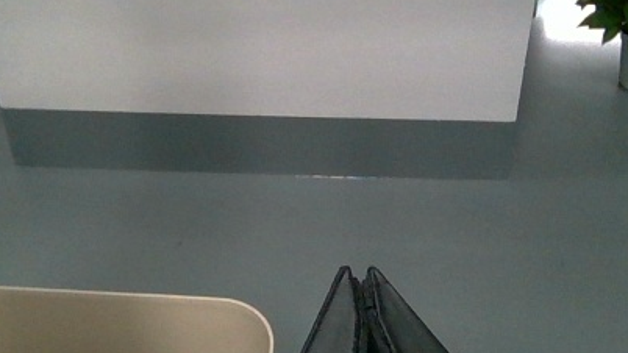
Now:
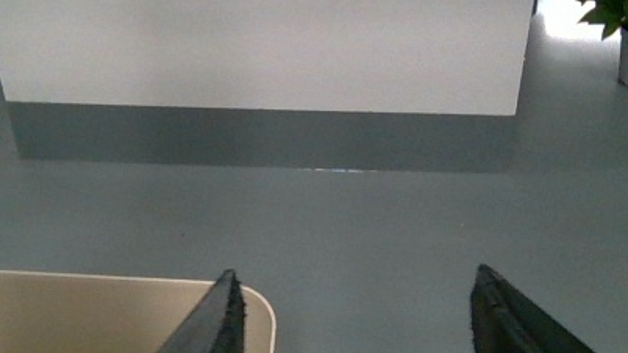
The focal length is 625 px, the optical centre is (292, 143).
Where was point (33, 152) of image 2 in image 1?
[29, 159]
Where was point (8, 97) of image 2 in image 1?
[3, 103]
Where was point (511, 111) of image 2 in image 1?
[512, 117]
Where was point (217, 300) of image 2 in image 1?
on the gripper
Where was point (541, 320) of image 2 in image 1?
on the gripper
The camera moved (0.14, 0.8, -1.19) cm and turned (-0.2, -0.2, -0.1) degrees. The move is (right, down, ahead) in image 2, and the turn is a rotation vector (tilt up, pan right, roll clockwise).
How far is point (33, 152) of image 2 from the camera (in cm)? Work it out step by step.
In image 1: (29, 159)
Lens distortion: small
Without the rotation = (29, 159) rotated by (0.2, 0.2, 0.1) degrees = (32, 156)
Parallax in y = 156 - 152 = 4 px, too small to triangulate
Depth: about 111.4 cm
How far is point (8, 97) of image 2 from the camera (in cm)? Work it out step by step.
In image 1: (3, 103)
Lens distortion: small
Without the rotation = (3, 103) rotated by (0.2, 0.2, 0.1) degrees = (6, 100)
Parallax in y = 100 - 97 = 3 px, too small to triangulate
Depth: about 105.8 cm
